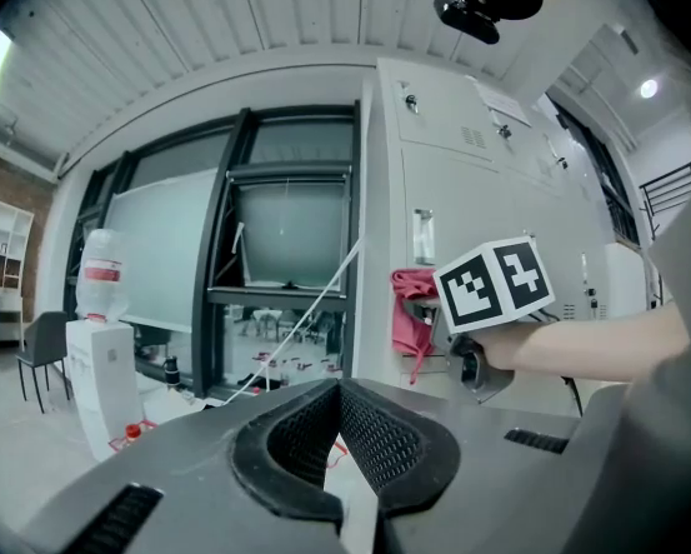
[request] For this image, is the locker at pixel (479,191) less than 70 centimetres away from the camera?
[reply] yes
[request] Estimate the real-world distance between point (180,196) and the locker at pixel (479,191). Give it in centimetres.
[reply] 184.4 centimetres
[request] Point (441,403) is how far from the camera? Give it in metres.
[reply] 0.073 metres
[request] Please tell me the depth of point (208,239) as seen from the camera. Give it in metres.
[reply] 0.993 metres
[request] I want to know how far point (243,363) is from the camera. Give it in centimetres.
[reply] 141.8 centimetres
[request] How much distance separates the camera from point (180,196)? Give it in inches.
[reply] 44.9 inches
